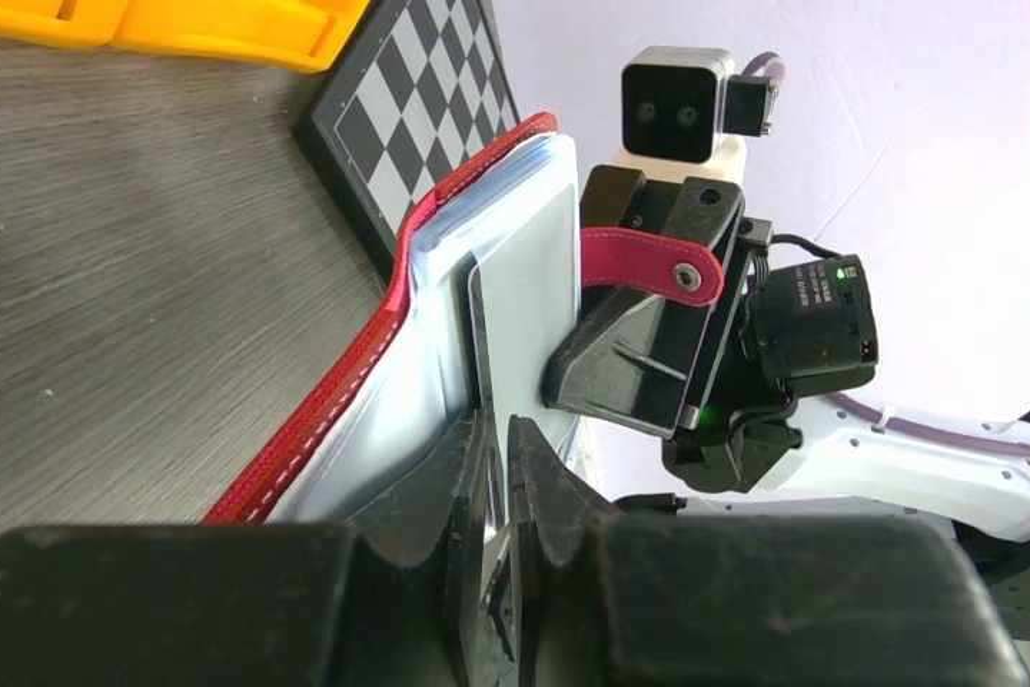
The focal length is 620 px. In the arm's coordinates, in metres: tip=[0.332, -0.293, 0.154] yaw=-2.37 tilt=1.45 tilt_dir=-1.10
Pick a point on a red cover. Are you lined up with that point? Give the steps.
Red cover: pixel (628, 258)
Going straight down, the gripper lands at: (85, 459)
Error right in the picture ~ 0.039 m
Error up in the picture ~ 0.059 m
Picture right, in the arm's axes = (cos(yaw), sin(yaw)) = (cos(-2.37), sin(-2.37)) = (-0.717, -0.697)
Picture up, in the arm's axes = (-sin(yaw), cos(yaw)) = (0.697, -0.717)
Move = error right * picture right + error up * picture up = 0.039 * (-0.717, -0.697) + 0.059 * (0.697, -0.717) = (0.013, -0.069) m
Goal = tip + move = (0.332, -0.293) + (0.013, -0.069) = (0.345, -0.362) m
Distance to move = sqrt(0.013**2 + (-0.069)**2) = 0.070 m
Lined up (within 0.02 m)? 0.070 >= 0.02, so no
